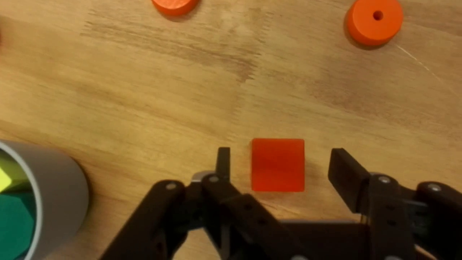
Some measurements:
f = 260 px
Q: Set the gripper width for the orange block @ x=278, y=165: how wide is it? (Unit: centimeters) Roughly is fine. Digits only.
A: 3
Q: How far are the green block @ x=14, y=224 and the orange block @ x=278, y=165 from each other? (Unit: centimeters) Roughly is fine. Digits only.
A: 16
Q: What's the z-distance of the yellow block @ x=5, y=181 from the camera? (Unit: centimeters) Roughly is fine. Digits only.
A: 15
